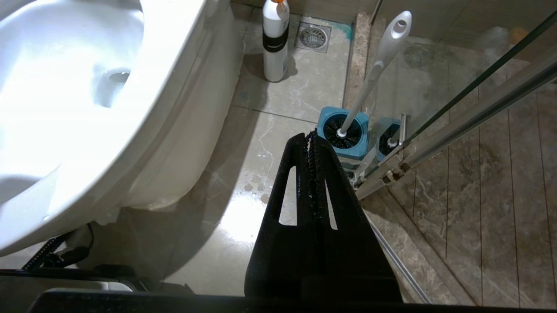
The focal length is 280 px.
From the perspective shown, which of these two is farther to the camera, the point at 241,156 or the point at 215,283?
the point at 241,156

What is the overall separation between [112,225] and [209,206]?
23.4cm

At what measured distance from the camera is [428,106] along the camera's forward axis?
337 millimetres

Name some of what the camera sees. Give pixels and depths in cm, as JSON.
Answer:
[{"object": "bottle", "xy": [275, 41], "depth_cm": 65.1}, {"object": "toilet brush", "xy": [374, 74], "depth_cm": 37.9}, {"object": "toilet bowl", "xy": [144, 108], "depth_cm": 32.0}]

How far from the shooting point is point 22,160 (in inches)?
16.84

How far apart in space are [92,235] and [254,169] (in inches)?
15.96

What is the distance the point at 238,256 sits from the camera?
65.3cm

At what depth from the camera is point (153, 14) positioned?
362mm

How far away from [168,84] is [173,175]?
285mm

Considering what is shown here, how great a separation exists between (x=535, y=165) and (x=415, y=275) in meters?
0.47

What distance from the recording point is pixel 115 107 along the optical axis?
0.32 metres

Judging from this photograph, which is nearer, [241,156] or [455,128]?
[455,128]

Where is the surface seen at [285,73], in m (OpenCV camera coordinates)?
(0.021, -0.240, 0.813)

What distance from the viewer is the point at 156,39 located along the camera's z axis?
0.35 m

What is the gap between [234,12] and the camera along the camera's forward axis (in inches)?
34.69

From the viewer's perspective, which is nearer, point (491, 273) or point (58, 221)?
point (58, 221)

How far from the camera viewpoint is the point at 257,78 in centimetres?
80.5

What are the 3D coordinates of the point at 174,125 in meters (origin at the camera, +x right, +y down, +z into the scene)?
(-0.174, -0.052, 0.473)
